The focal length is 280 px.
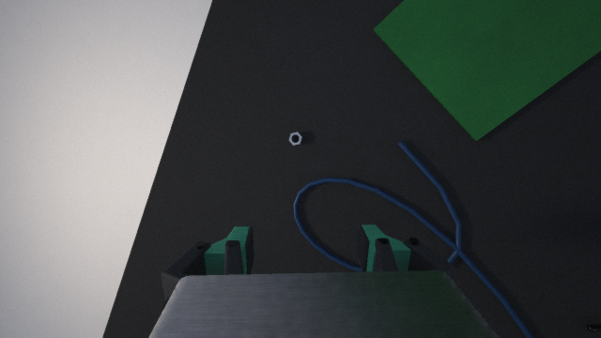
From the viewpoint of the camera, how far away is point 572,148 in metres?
0.170

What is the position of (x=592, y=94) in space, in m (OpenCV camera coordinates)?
(0.176, -0.045, 0.166)

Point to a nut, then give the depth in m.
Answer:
[292,138], 0.220 m

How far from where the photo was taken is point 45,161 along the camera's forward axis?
3.859 feet

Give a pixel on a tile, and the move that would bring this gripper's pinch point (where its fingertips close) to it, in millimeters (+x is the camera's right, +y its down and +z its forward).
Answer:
(491, 51), offset (119, -116, 21)

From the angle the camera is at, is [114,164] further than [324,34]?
Yes

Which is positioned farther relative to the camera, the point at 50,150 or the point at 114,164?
the point at 50,150

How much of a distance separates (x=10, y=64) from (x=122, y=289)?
1.535 meters

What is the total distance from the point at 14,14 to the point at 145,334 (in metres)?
1.623

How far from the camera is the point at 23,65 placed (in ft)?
3.881

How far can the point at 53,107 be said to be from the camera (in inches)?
45.09

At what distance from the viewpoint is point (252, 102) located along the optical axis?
0.231 metres

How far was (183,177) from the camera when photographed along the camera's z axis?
255 mm

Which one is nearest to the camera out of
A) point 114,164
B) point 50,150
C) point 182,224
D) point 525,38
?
point 525,38

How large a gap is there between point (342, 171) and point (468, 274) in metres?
0.112

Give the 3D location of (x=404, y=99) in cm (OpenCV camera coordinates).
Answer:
(7.4, -4.9, 19.7)

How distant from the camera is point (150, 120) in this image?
1.005m

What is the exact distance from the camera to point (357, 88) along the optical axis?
20.5cm

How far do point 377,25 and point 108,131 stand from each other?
1.180 meters
